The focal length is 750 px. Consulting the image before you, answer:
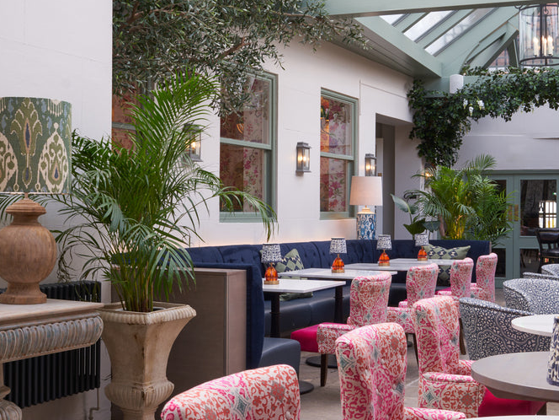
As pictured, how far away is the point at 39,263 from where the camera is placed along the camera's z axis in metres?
3.39

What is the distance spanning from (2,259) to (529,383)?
228 centimetres

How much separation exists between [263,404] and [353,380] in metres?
0.54

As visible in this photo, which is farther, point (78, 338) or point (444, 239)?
point (444, 239)

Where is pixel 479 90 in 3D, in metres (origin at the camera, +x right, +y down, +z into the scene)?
(3.01, -1.80, 11.28)

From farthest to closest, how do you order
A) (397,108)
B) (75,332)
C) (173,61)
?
(397,108), (173,61), (75,332)

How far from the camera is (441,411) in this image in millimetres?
2553

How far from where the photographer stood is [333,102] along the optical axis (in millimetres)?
9664

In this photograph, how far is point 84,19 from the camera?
14.4 feet

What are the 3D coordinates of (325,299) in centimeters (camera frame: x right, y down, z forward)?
(44, 86, 723)

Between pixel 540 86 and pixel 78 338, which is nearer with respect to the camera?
pixel 78 338

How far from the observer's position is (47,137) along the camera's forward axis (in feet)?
11.1

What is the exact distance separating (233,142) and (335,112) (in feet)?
8.36

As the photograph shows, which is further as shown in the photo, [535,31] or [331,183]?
[331,183]

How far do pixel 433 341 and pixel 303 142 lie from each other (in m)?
5.73

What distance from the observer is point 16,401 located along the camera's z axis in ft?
12.1

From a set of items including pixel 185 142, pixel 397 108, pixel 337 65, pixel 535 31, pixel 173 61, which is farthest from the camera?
pixel 397 108

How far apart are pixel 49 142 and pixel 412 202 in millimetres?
9364

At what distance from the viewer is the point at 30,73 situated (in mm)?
4035

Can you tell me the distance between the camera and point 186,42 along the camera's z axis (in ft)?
17.0

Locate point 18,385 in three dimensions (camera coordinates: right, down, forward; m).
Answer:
(-1.28, 0.86, 3.72)

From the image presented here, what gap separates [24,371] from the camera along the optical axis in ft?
12.3

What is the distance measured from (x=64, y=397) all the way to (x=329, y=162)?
592cm
